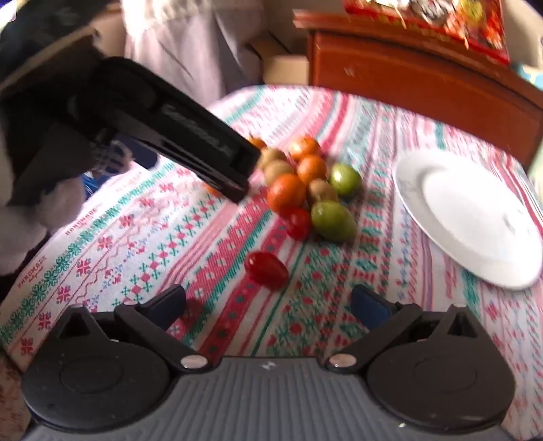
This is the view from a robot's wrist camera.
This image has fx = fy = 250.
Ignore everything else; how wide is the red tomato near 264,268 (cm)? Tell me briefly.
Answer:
Best guess: 2.0cm.
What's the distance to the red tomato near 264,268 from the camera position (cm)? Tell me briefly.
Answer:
About 15.5cm.
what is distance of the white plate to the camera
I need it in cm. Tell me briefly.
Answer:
I'd estimate 20.5cm.
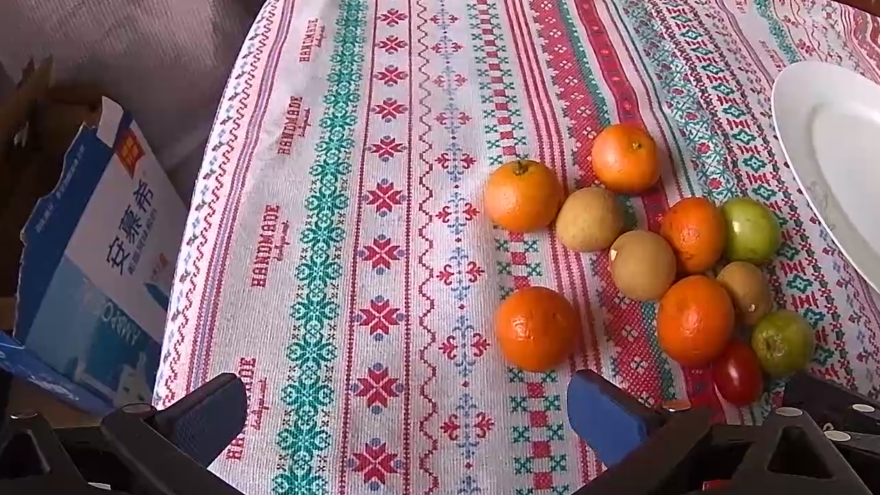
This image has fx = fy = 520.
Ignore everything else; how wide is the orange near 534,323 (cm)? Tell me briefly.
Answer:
Best guess: 3.0cm.
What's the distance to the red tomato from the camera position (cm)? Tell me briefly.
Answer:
About 16.3cm.
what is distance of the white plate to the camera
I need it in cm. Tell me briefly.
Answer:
I'd estimate 23.1cm.
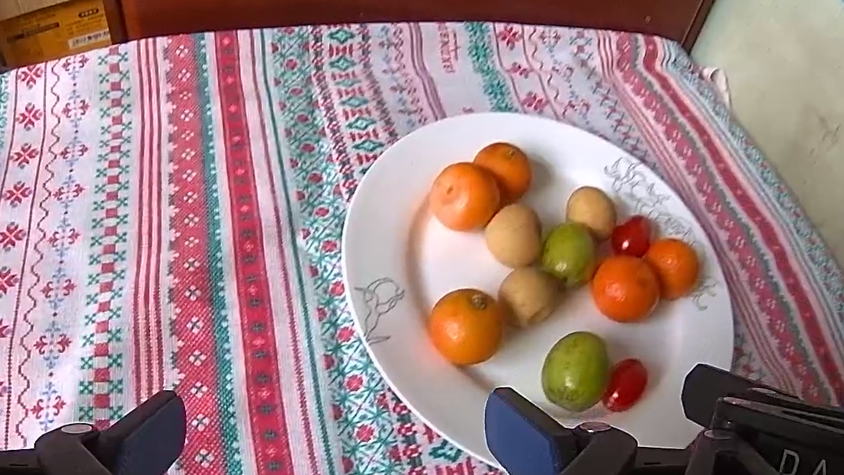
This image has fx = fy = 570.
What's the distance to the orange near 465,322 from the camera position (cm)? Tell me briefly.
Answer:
About 21.8cm.
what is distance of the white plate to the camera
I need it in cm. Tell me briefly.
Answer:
I'd estimate 25.6cm.
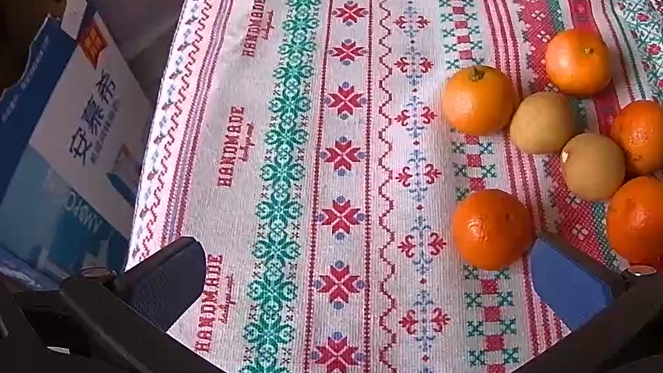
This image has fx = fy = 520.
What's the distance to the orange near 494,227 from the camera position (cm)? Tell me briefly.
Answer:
About 17.7cm.
